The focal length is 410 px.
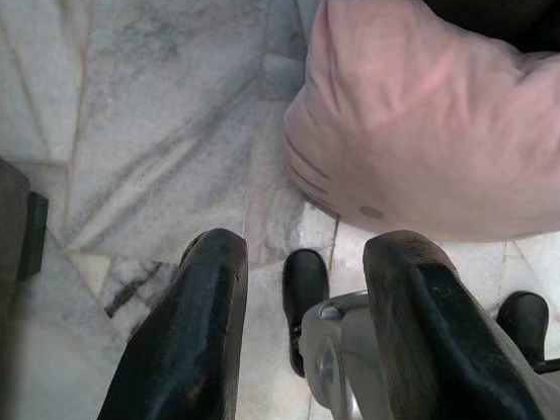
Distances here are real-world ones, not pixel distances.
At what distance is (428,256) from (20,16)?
818 millimetres

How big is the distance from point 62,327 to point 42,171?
252 millimetres

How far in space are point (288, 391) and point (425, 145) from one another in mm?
446

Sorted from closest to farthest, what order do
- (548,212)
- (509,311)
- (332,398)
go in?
(332,398)
(548,212)
(509,311)

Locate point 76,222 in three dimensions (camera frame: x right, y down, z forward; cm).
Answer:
(-32.6, 1.9, 65.2)

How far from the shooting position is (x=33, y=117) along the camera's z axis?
664 mm

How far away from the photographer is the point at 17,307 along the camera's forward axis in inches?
25.40

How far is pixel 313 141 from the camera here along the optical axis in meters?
0.436

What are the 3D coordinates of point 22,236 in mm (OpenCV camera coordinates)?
(-354, 36, 559)

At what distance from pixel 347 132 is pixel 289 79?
12.07 inches

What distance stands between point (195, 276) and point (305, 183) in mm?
484

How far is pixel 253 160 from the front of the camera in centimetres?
65.2

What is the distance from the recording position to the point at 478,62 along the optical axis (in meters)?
0.333

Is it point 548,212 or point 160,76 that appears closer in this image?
point 548,212

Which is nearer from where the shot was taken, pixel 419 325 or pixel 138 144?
pixel 419 325

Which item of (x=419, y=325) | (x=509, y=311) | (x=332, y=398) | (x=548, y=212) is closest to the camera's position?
(x=419, y=325)

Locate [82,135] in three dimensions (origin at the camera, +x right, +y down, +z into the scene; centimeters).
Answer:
(-31.8, -12.1, 66.0)

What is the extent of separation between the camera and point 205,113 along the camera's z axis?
655 millimetres

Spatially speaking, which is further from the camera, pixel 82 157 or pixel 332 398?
pixel 82 157

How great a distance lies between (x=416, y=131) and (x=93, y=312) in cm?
55.5

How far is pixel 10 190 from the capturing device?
541 mm

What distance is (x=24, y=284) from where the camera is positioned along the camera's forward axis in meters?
0.647

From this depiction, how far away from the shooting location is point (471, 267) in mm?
639
